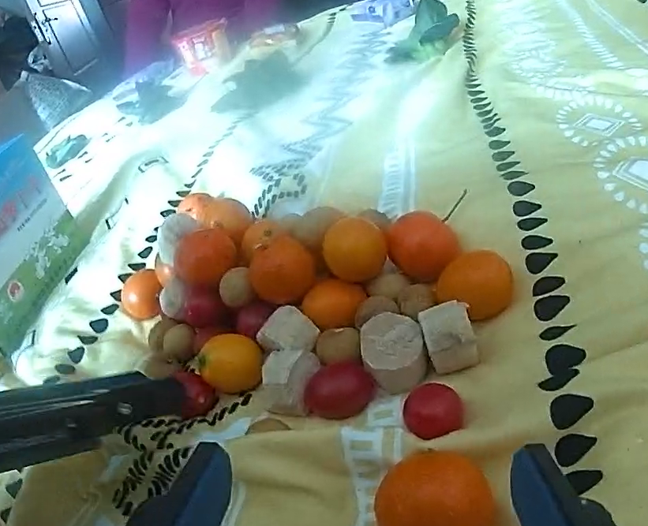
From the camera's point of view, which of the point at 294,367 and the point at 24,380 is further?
the point at 24,380

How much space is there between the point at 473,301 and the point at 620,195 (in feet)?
0.435

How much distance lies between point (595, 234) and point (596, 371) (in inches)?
3.86

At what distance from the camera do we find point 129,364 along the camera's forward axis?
30.5 cm

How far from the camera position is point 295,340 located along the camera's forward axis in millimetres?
251

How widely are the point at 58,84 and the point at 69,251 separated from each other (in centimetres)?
186.5

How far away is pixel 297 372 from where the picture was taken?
22.7 centimetres

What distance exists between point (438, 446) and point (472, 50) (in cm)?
55.4

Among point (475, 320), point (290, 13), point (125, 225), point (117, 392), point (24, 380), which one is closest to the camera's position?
point (117, 392)

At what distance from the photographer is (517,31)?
61.8 centimetres

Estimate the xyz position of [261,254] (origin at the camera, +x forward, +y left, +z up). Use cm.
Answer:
(26.9, 3.5, 0.5)

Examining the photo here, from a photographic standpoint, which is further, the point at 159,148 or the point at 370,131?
the point at 159,148

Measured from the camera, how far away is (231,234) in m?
0.318

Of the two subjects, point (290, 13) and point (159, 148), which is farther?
point (290, 13)

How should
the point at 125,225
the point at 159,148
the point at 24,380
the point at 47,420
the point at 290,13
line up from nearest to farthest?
the point at 47,420, the point at 24,380, the point at 125,225, the point at 159,148, the point at 290,13

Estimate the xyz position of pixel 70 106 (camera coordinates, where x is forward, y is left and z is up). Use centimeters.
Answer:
(192.3, 115.1, 74.9)

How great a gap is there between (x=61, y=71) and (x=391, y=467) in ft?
8.207

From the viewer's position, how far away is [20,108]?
1.690m

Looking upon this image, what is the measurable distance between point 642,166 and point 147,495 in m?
0.359

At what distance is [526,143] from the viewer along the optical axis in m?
0.351

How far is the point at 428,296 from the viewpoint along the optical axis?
24.8cm

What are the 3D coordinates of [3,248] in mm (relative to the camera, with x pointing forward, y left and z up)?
(389, 304, 26)

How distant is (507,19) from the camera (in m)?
0.680
